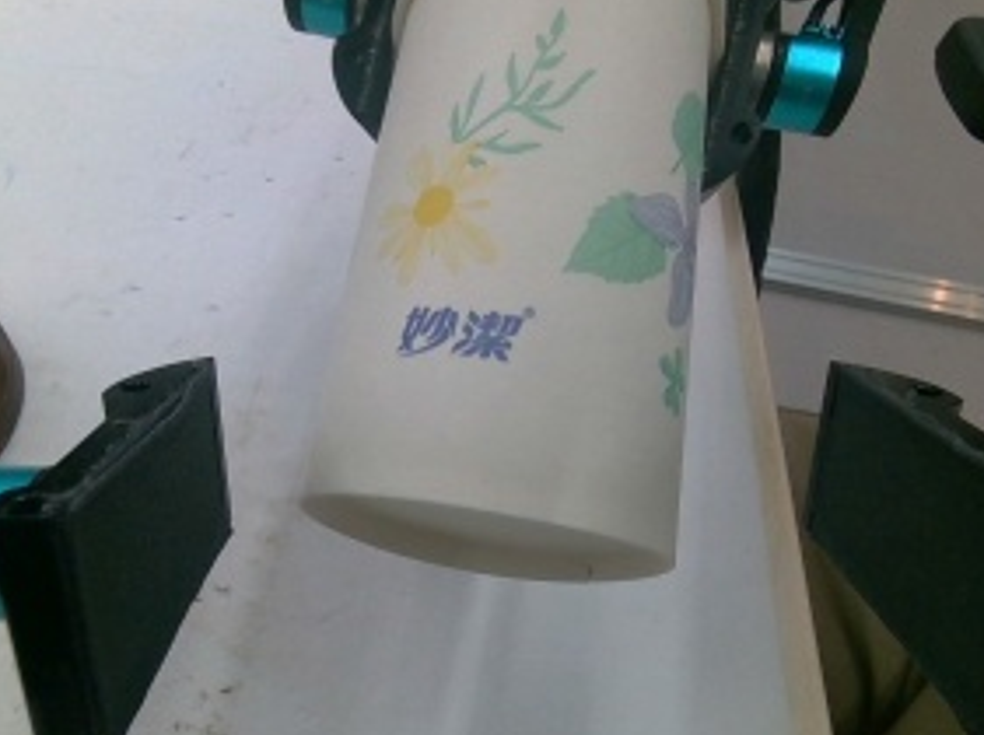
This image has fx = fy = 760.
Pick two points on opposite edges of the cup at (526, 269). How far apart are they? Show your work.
Actual size ≈ 4.6 cm
Edges: (354, 255), (693, 284)
Size in pixels = √((693 − 354)² + (284 − 255)²) = 340 px
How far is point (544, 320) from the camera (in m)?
0.090
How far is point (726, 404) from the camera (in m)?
0.260
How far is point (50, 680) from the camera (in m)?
0.069
